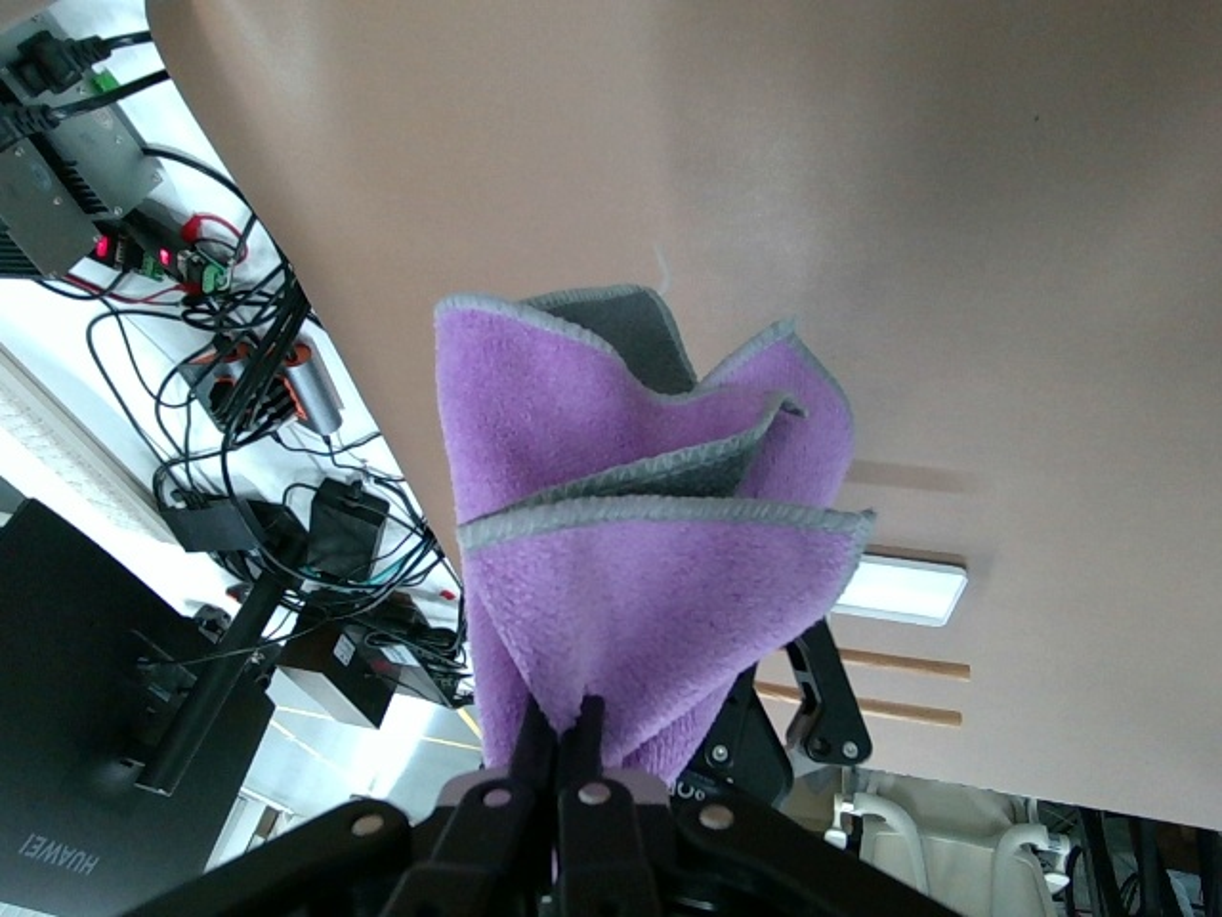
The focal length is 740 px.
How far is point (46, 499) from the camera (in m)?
1.02
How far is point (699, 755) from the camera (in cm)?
34.8
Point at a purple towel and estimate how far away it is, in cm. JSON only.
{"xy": [652, 535], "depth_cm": 14.9}
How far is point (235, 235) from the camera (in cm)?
57.9
